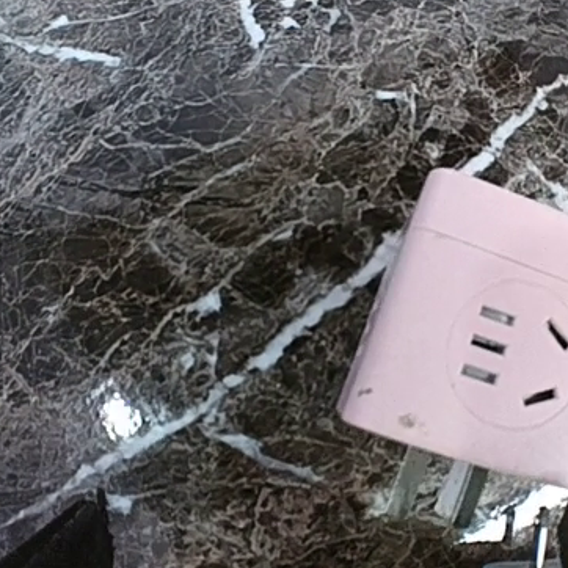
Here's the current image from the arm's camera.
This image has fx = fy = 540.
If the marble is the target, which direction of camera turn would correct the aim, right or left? Left
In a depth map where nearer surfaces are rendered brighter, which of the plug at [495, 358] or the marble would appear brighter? The plug
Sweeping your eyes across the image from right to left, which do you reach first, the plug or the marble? The plug
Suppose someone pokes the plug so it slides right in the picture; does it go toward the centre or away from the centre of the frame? Away from the centre
